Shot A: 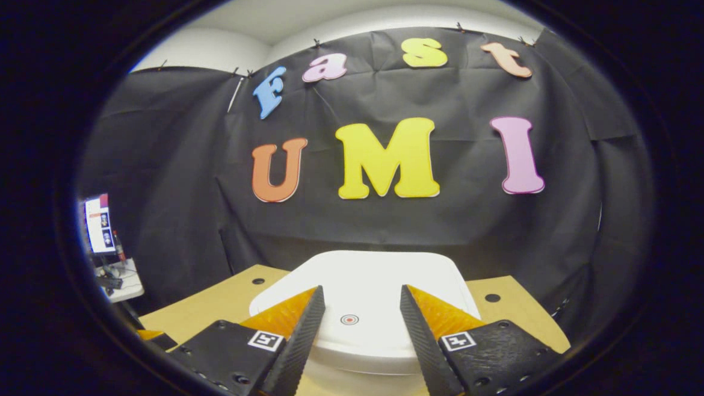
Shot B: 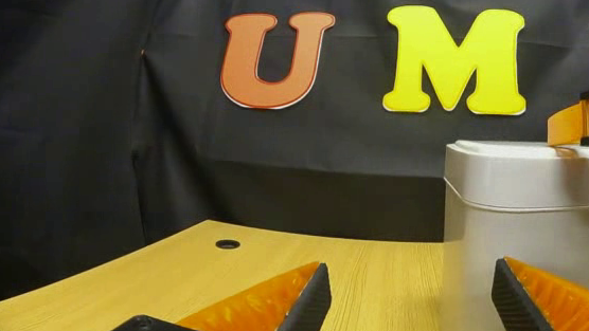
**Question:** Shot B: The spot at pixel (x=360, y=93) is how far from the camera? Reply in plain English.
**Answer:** Approximately 31.1 in.

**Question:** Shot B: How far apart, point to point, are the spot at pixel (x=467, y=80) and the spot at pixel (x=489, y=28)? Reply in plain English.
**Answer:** They're about 6.8 in apart.

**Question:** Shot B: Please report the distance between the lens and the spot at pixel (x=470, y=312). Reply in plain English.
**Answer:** Close to 9.4 in.

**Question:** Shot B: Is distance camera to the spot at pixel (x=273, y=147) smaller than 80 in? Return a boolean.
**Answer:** true

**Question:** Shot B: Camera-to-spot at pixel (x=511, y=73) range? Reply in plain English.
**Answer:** 26.2 in from the camera.

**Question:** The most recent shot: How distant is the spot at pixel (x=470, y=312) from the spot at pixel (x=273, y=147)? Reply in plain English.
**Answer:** About 26.8 in, straight-line.

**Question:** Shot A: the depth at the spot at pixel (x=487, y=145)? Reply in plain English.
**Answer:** Approximately 19.0 in.

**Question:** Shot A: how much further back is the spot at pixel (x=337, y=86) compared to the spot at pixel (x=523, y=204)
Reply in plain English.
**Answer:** Just about 10.2 in.

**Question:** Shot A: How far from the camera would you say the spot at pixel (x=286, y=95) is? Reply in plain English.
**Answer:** Its depth is about 31.3 in.

